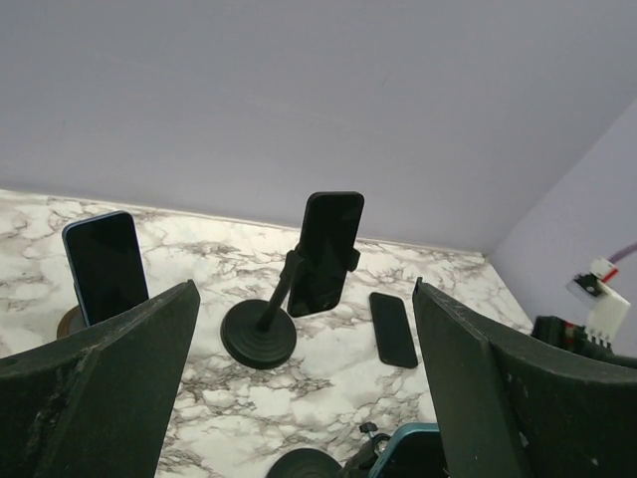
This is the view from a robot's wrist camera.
<question>A stop to keep the phone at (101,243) from being dragged toward the gripper should go on which side of the phone, left or right, in the camera's view?</question>
<answer>Right.</answer>
<question>On a round trip from its current spot to the phone and back, does the gripper's outbound leg head left in the camera view?</question>
<answer>Yes.</answer>
